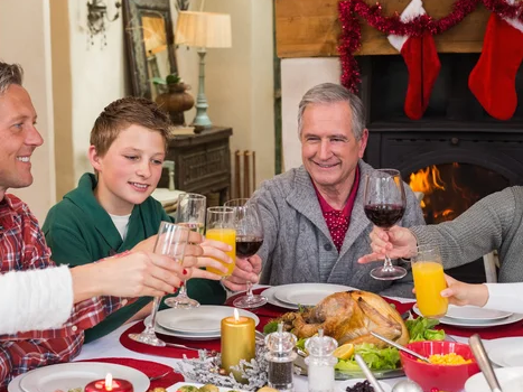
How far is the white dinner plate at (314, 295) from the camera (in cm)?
225.8
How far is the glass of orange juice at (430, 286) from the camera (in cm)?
176.7
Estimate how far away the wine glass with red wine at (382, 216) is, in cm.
204.5
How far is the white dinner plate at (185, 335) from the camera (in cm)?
189.0
